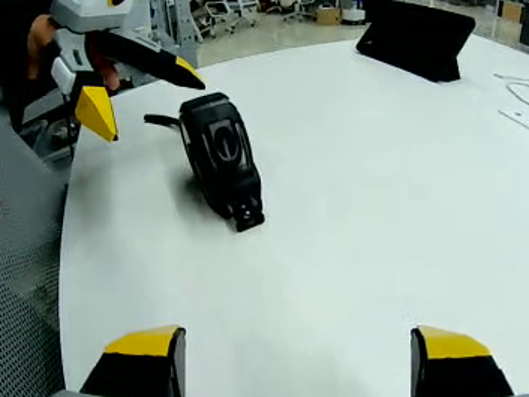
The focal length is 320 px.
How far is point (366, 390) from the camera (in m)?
0.142
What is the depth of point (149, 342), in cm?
8.8
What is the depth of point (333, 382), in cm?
14.8
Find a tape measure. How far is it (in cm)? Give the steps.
Location: (224, 156)
Edge pixels: (183, 104), (262, 210)
Size in pixels = sqrt((262 - 183)^2 + (210 - 104)^2) = 132 px
True size: about 10.4 cm
Depth = focal length * true size / size in pixels = 320 * 10.4 / 132 = 25.2 cm
